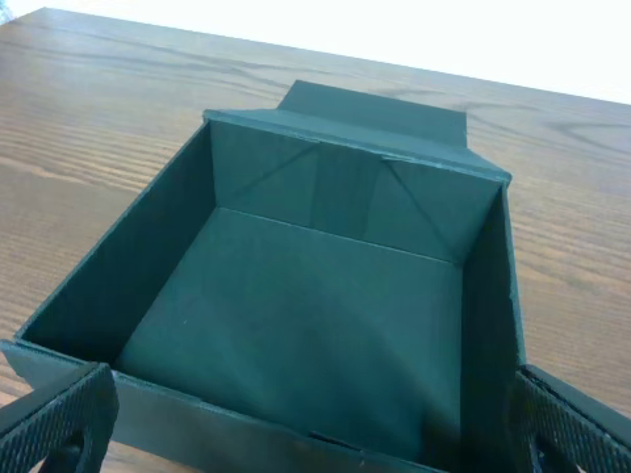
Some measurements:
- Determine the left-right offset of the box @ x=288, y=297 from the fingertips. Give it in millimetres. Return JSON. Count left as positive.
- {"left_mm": 13}
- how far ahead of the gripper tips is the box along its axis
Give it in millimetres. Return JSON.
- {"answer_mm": 164}
